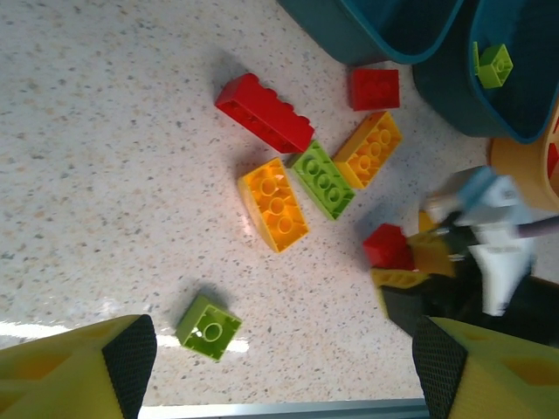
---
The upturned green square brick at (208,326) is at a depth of 9 in.
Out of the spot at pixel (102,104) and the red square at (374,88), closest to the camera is the spot at pixel (102,104).
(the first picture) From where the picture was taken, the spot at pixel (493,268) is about 8 in away.
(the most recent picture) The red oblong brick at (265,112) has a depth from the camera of 9 in.
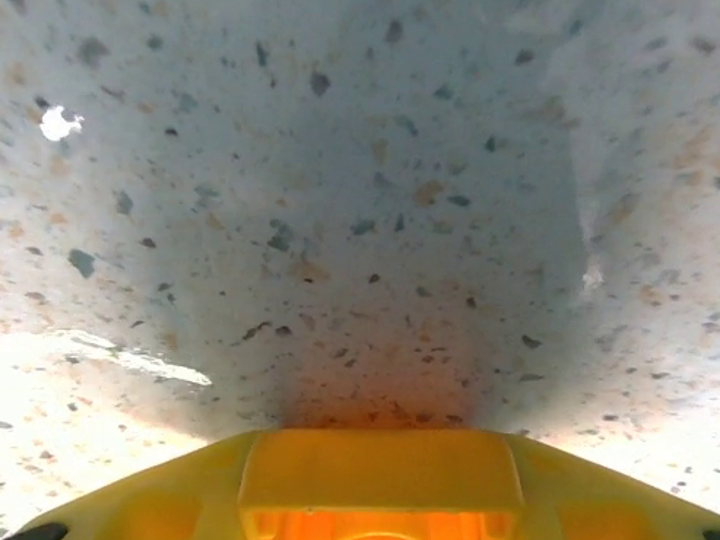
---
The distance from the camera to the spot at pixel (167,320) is 3 in.
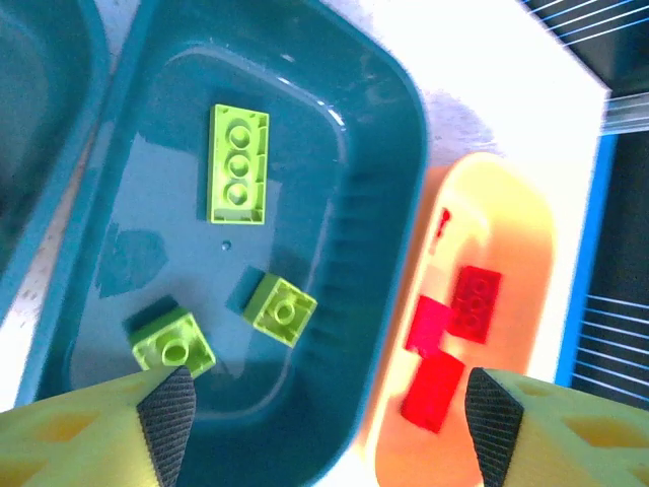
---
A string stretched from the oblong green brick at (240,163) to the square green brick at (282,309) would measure 4 in.
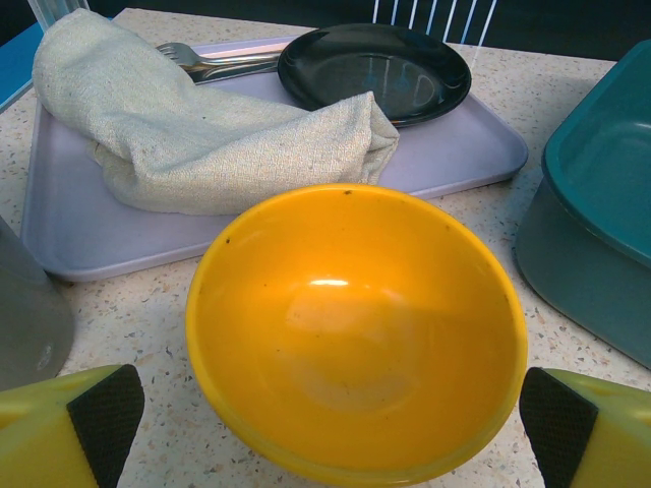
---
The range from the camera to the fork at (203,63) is 13 in.
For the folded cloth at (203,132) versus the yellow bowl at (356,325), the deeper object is the folded cloth.
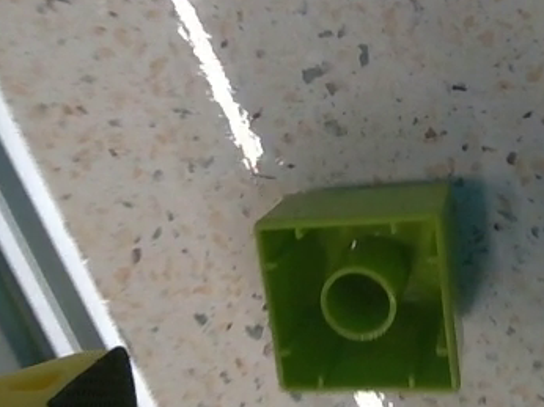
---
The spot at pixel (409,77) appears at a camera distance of 4 in.
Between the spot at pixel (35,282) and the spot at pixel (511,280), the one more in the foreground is the spot at pixel (511,280).
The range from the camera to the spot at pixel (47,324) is 6 in.
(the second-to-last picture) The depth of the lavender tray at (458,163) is 10 in.
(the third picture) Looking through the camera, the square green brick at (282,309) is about 10 in away.
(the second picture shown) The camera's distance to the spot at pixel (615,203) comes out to 3 in.
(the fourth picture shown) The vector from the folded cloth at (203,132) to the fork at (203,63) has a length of 5 in.
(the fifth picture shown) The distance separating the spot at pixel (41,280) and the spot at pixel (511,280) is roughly 4 in.
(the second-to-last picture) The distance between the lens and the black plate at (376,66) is 13 in.
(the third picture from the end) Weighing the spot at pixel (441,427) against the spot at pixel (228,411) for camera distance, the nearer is the spot at pixel (228,411).
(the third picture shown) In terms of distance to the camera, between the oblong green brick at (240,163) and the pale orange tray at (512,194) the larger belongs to the pale orange tray.
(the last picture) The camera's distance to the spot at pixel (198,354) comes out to 6 in.
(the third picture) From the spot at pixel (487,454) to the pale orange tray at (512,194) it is 11 in.
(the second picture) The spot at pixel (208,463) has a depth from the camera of 3 in.
